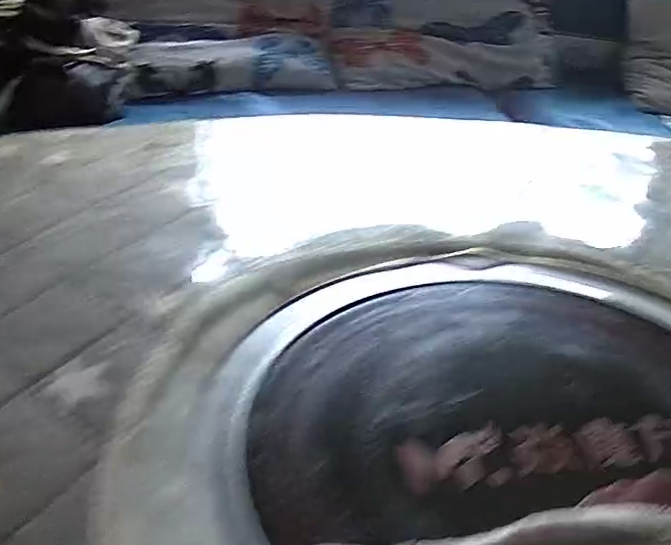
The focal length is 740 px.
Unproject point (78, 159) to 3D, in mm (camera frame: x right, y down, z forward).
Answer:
(-172, -81, 471)

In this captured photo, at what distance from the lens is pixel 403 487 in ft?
0.80

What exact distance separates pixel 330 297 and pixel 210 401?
84 millimetres

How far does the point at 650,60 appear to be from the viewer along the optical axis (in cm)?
191.0

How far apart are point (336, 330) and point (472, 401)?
0.223 ft

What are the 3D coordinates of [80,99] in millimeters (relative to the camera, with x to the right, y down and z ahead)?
(-506, -353, 1374)

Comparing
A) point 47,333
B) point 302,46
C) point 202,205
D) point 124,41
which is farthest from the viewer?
point 302,46

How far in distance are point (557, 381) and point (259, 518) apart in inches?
5.46

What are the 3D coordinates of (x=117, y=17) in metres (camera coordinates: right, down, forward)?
(-0.546, -0.633, 1.683)

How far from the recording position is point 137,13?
1.69m

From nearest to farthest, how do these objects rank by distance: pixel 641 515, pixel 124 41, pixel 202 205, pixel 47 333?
1. pixel 641 515
2. pixel 47 333
3. pixel 202 205
4. pixel 124 41

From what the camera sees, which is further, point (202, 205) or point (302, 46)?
point (302, 46)

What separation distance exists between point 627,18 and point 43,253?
197.6cm

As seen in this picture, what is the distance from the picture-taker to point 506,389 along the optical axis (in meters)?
0.29

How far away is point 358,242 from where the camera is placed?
38.2 centimetres

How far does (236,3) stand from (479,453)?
65.02 inches

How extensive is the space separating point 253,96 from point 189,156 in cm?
116.8

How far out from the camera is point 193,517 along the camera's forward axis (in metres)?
0.23

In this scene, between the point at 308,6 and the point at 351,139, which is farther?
the point at 308,6

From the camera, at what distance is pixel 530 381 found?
295mm

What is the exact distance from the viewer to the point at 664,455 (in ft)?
0.85

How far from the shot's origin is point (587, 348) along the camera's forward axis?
31.8 cm

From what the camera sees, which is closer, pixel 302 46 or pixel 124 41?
pixel 124 41
